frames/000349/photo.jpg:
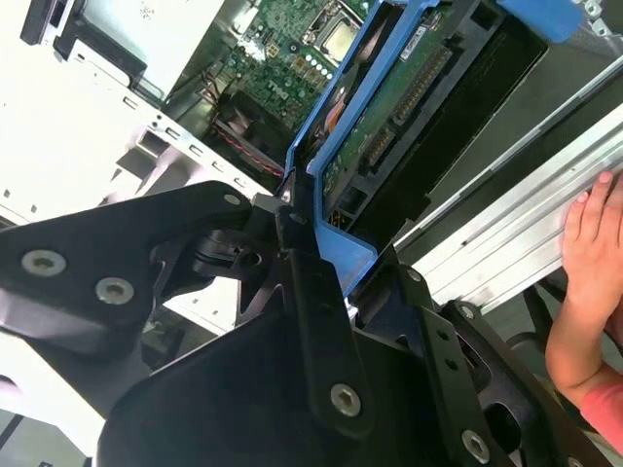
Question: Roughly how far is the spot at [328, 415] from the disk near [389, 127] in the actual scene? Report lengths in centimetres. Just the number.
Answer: 8.6

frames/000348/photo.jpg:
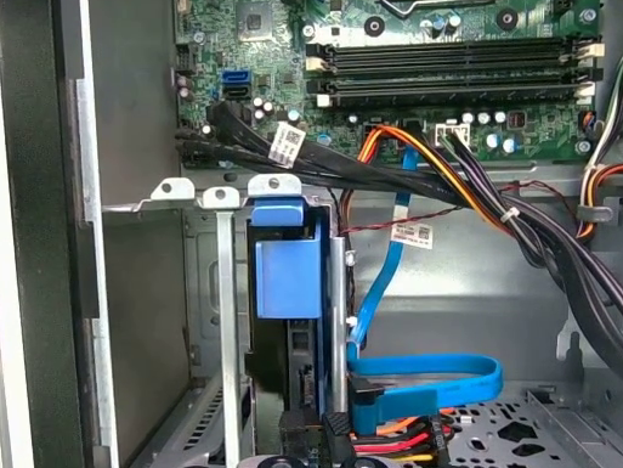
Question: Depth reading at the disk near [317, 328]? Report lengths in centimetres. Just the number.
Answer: 16.7

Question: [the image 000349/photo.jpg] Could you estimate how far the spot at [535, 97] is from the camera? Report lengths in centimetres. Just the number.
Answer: 34.5

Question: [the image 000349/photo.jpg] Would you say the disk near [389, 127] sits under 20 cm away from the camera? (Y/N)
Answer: Y

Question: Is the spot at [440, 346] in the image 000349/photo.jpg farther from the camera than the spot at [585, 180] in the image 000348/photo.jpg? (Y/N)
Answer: N

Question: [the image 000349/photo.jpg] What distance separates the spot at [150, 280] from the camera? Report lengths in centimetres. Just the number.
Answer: 7.5

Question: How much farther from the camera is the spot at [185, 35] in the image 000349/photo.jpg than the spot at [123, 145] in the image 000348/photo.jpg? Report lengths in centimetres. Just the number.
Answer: 6.5

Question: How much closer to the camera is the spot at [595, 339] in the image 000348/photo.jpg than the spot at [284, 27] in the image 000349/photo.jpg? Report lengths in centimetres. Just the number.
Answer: 20.7

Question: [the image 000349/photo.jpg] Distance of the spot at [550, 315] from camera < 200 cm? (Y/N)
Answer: Y

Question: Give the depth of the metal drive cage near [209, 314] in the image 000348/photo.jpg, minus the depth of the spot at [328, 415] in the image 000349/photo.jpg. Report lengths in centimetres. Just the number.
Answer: 25.9

